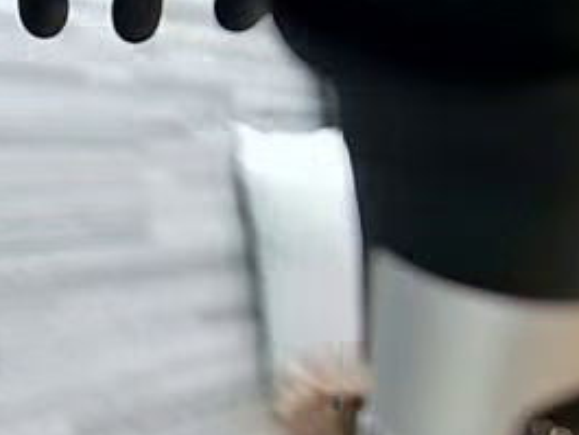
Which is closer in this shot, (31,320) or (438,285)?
(438,285)

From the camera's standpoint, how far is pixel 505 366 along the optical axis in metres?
0.078

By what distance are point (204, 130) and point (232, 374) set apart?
32.3 centimetres

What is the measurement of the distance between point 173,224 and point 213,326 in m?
0.146

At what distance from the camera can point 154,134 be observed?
0.851 metres

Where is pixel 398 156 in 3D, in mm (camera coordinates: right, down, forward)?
(10, -6, 70)

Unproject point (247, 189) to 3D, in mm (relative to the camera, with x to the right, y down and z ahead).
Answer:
(-58, -40, 967)

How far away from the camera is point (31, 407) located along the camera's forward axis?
0.705m

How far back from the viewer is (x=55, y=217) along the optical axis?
2.414ft

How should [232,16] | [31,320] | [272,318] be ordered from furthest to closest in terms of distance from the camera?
[272,318]
[31,320]
[232,16]

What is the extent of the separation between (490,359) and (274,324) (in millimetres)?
926

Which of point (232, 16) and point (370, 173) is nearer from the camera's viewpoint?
point (370, 173)

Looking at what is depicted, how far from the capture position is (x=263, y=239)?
3.232 feet

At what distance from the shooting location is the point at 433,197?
0.070m

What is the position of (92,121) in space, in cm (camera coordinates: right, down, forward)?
(-23.2, -11.3, 78.1)

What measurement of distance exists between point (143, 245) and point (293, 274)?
0.891 ft

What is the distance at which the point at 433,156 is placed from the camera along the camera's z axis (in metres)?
0.067

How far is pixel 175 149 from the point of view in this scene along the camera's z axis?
0.875 m

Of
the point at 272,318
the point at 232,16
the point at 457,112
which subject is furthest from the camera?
the point at 272,318

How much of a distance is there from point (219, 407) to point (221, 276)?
0.536 ft

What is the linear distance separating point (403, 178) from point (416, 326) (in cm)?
1.8

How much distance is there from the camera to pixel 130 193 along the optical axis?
0.818 m
